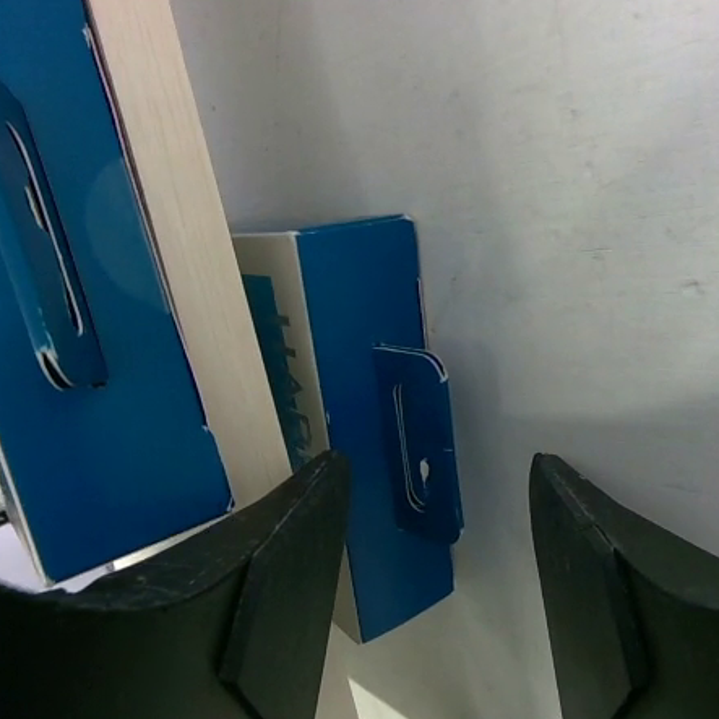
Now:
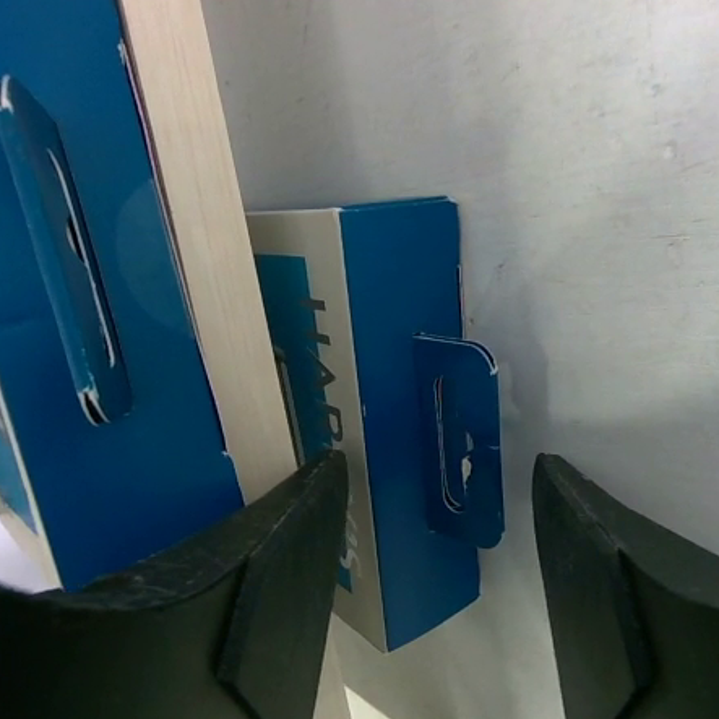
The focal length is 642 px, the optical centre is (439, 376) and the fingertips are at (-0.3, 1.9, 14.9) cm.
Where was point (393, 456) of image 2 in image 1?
[359, 460]
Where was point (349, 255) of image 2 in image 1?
[307, 273]
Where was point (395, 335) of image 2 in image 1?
[357, 345]
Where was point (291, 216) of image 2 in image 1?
[258, 239]
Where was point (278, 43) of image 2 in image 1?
[254, 71]
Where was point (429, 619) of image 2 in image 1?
[402, 612]
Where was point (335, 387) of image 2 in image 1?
[302, 396]
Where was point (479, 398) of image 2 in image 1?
[433, 405]
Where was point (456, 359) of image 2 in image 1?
[412, 368]
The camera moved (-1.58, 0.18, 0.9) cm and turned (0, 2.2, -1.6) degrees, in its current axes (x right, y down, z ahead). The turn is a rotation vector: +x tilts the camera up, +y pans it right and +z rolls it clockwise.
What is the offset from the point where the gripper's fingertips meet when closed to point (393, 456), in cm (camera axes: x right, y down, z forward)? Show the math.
Same point in image 1: (359, 460)
Lens distortion: small
With the camera's turn undone = (359, 460) rotated by (0, -2.2, 1.6) degrees = (332, 458)
Disparity in x = 332 - 393 = -61 px
Pixels from centre = 332 - 439 = -107 px
Depth = (focal length * move right - pixels from centre * move ahead) / disparity = (642 * (-1.58) - (-107) * 0.9) / (-61) = (-1014.36 - (-96.3)) / (-61) = -918.06 / (-61) = 15.1 cm
Right of the camera = (x - centre x) * depth / focal length = (393 - 439) * 15.1 / 642 = -1.1 cm
Down from the camera = (y - centre y) * depth / focal length = (456 - 376) * 15.1 / 642 = 1.9 cm
Offset = (right, down, depth) - fingertips = (-1.1, 1.9, 15.1) - (-0.3, 1.9, 14.9) = (-0.8, 0.0, 0.2) cm
Is that point where the fingertips would close? yes
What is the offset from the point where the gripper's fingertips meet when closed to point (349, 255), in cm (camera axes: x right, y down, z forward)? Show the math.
Same point in image 1: (307, 273)
Lens distortion: small
With the camera's turn undone = (307, 273) rotated by (0, -2.2, 1.6) degrees = (284, 268)
Disparity in x = 284 - 349 = -65 px
Pixels from centre = 284 - 439 = -155 px
Depth = (focal length * move right - pixels from centre * move ahead) / disparity = (642 * (-1.58) - (-155) * 0.9) / (-65) = (-1014.36 - (-139.5)) / (-65) = -874.86 / (-65) = 13.5 cm
Right of the camera = (x - centre x) * depth / focal length = (349 - 439) * 13.5 / 642 = -1.9 cm
Down from the camera = (y - centre y) * depth / focal length = (255 - 376) * 13.5 / 642 = -2.5 cm
Offset = (right, down, depth) - fingertips = (-1.9, -2.5, 13.5) - (-0.3, 1.9, 14.9) = (-1.6, -4.4, -1.4) cm
Is that point where the fingertips would close? no
